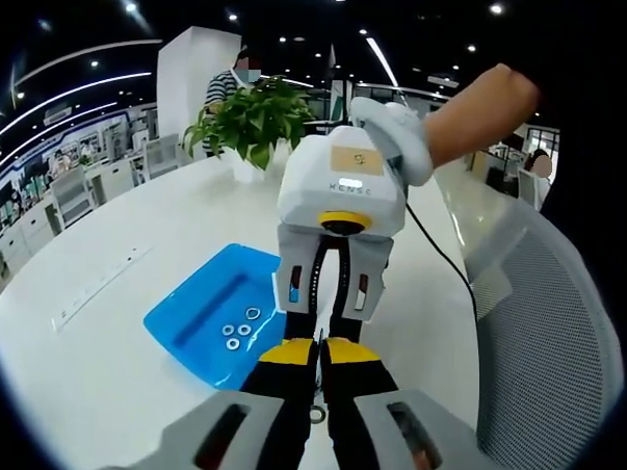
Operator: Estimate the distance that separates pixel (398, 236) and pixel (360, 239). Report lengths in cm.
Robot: Estimated: 29.9 centimeters.
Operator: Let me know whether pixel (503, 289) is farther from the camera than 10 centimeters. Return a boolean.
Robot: True
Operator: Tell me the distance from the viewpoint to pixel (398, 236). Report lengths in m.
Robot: Looks like 0.418 meters.
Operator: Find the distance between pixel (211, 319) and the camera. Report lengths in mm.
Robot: 237 millimeters from the camera.
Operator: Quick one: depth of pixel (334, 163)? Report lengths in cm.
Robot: About 9.6 centimeters from the camera.
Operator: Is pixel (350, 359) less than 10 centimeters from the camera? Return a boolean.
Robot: True
